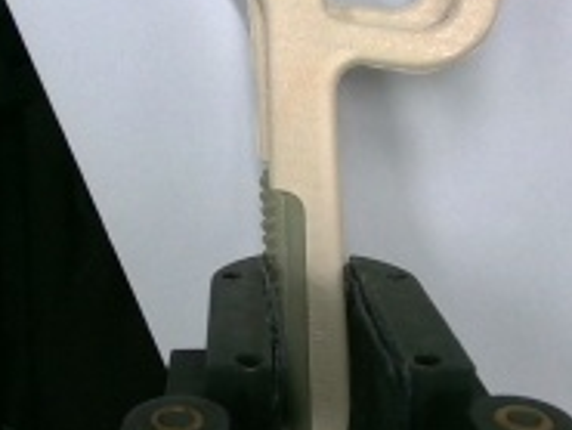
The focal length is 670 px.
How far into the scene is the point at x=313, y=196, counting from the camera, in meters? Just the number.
0.092

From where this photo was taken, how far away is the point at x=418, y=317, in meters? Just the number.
0.080

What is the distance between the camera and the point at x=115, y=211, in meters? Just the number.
0.129

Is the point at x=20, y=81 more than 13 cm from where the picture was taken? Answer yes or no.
yes

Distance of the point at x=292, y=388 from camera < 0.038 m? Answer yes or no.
no

